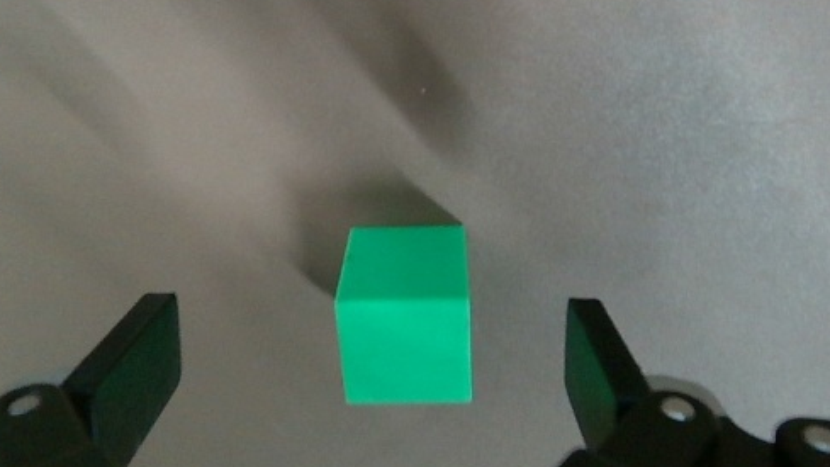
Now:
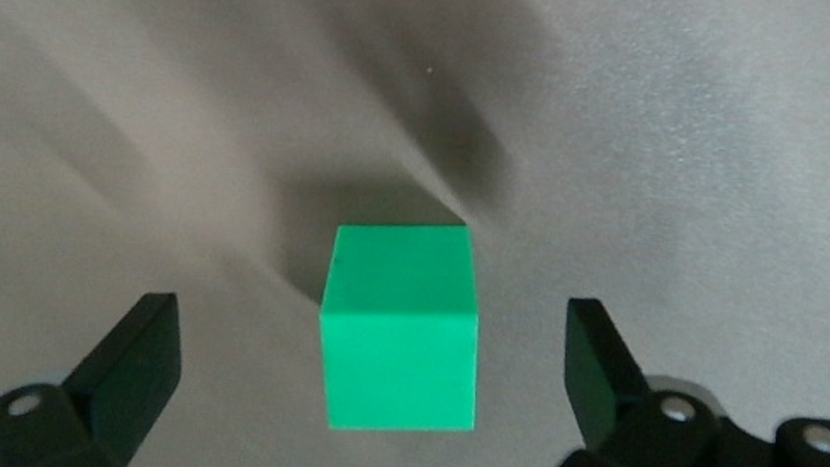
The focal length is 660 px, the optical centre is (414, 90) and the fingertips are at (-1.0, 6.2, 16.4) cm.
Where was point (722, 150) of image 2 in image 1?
[692, 150]
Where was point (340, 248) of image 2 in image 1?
[351, 246]
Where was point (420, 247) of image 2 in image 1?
[419, 242]
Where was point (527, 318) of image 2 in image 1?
[521, 307]
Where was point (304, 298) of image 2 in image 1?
[320, 287]
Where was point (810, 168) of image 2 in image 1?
[782, 167]
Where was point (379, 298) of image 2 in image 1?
[384, 285]
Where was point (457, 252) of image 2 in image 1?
[453, 248]
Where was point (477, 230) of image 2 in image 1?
[471, 228]
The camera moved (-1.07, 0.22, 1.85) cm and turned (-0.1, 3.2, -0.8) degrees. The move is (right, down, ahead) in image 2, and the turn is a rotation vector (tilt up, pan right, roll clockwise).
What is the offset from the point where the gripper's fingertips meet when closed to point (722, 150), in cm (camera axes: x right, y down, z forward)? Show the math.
In image 1: (692, 150)
Lens distortion: small
Without the rotation = (692, 150) rotated by (0.1, -3.2, 0.8) degrees = (649, 151)
Parallax in x = 649 − 722 = -73 px
Pixels from centre = 649 − 414 = 235 px
Depth = (focal length × move right − pixels from centre × move ahead) ÷ parallax = (660 × (-1.07) − 235 × 1.85) ÷ (-73) = (-706.2 − 434.75) ÷ (-73) = -1140.95 ÷ (-73) = 15.6 cm
Right of the camera = (x − centre x) × depth ÷ focal length = (722 − 414) × 15.6 ÷ 660 = 7.3 cm
Down from the camera = (y − centre y) × depth ÷ focal length = (150 − 90) × 15.6 ÷ 660 = 1.4 cm
From the fingertips = (right, down, depth) − fingertips = (7.3, 1.4, 15.6) − (-1.0, 6.2, 16.4) = (8.3, -4.8, -0.8) cm
Would closing now pinch that exact spot? no
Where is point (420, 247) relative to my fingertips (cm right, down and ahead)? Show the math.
In image 1: (419, 242)
Lens distortion: small
Without the rotation = (419, 242) rotated by (0.1, -3.2, 0.8) degrees = (380, 241)
Parallax in x = 380 − 420 = -40 px
Pixels from centre = 380 − 414 = -34 px
Depth = (focal length × move right − pixels from centre × move ahead) ÷ parallax = (660 × (-1.07) − (-34) × 1.85) ÷ (-40) = (-706.2 − (-62.9)) ÷ (-40) = -643.3 ÷ (-40) = 16.1 cm
Right of the camera = (x − centre x) × depth ÷ focal length = (420 − 414) × 16.1 ÷ 660 = 0.1 cm
Down from the camera = (y − centre y) × depth ÷ focal length = (247 − 90) × 16.1 ÷ 660 = 3.8 cm
From the fingertips = (right, down, depth) − fingertips = (0.1, 3.8, 16.1) − (-1.0, 6.2, 16.4) = (1.1, -2.4, -0.3) cm
Would closing now pinch that exact spot? no
